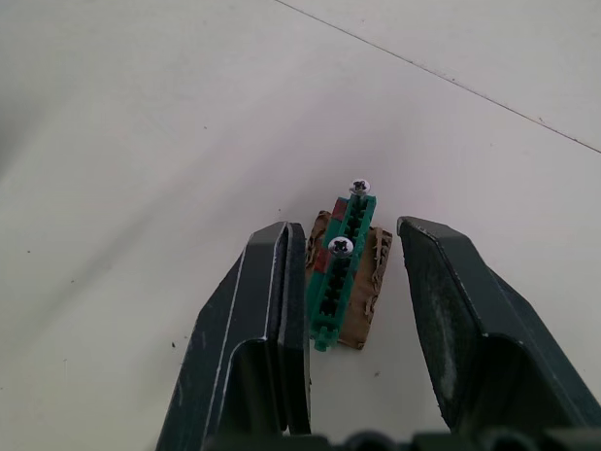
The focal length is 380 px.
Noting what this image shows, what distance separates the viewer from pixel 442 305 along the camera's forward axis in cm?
7.1

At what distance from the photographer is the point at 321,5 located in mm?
189

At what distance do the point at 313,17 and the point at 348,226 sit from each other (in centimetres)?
12.8

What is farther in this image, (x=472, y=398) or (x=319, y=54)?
(x=319, y=54)

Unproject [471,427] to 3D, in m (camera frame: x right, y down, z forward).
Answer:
(0.030, 0.035, 0.066)

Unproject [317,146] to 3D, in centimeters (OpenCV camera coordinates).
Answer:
(0.6, -3.0, 14.5)

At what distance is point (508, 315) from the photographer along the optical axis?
0.061 m

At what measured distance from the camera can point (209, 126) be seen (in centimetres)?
14.9

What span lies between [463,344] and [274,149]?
102 mm

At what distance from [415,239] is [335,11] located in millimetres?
149

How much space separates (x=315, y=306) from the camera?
0.098 m

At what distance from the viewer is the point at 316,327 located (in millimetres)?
96

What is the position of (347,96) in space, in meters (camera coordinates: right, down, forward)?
(0.020, -0.055, 0.159)

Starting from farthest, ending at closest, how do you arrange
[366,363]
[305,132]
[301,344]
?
[305,132] > [366,363] > [301,344]

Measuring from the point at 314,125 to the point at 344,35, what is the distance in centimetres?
6.1

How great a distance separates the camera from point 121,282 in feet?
0.389

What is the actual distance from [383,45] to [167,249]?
0.136 m

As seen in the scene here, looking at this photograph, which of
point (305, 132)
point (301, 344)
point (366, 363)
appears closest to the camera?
point (301, 344)

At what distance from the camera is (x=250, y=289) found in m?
0.067

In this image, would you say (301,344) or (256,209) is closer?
(301,344)

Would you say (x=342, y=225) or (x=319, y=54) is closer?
(x=342, y=225)

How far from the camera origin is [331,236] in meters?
0.110
